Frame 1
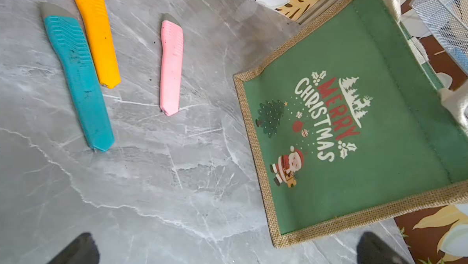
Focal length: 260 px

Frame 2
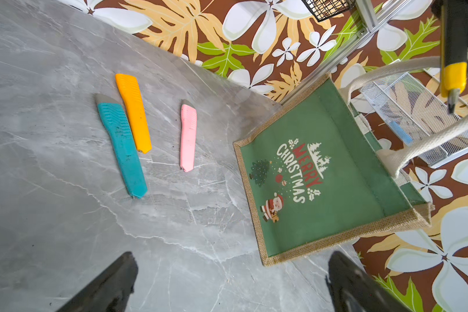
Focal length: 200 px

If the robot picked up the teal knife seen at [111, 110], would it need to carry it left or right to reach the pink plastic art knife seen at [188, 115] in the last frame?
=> right
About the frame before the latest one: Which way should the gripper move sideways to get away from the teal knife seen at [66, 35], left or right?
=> right
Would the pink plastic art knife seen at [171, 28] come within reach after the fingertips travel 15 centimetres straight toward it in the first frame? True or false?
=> false
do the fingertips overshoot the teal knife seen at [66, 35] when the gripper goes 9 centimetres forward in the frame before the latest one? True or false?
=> false
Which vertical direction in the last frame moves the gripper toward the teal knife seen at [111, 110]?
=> up
